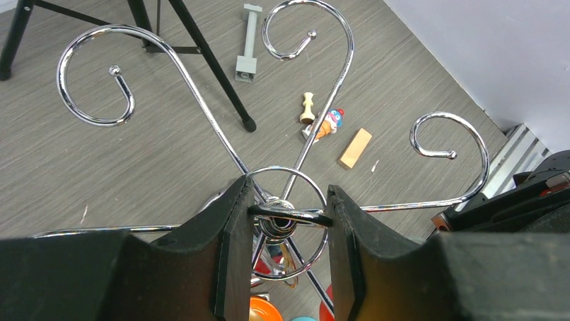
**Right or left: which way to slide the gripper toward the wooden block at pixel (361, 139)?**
right

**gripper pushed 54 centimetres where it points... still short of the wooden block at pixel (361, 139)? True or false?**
false

